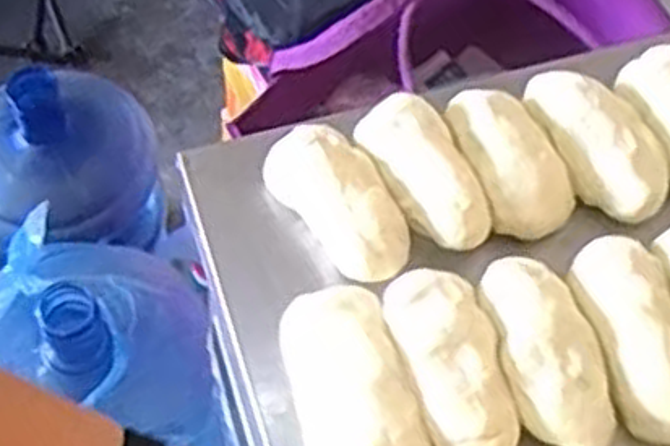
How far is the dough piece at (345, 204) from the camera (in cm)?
57.6
